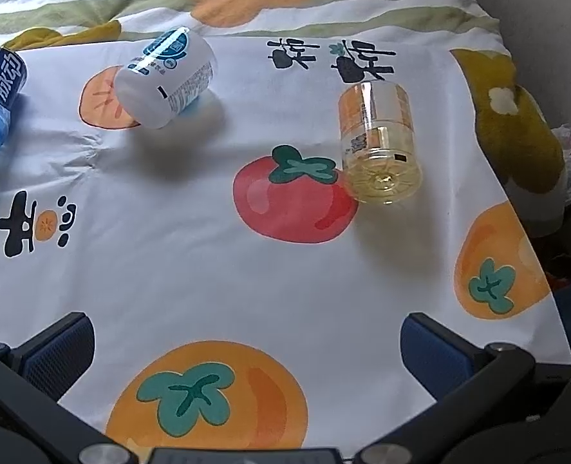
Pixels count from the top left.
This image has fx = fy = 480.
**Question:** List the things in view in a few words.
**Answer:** Cans or bottles, fruit-print tablecloth, gripper fingers

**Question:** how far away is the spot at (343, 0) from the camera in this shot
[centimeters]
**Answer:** 79.8cm.

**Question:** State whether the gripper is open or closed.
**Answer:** The gripper is open.

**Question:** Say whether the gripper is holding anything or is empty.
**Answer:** The gripper is empty.

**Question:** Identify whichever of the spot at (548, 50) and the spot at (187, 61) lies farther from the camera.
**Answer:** The spot at (548, 50).

